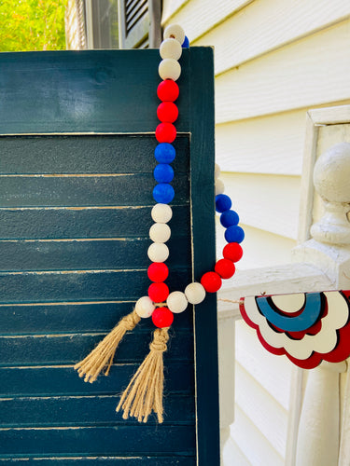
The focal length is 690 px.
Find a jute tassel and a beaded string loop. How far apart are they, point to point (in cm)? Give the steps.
Jute tassel: pixel (147, 383), depth ≈ 64.7 cm
Beaded string loop: pixel (166, 198), depth ≈ 62.7 cm
Difference across the image ≈ 17.3 cm
Depth difference = 64.7 - 62.7 = 2.0 cm
Distance = √(difference across the image² + depth difference²) = √(17.3² + 2.0²) = 17.4 cm
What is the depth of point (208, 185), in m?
0.640
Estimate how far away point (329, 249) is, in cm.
74.2
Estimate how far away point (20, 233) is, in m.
0.650
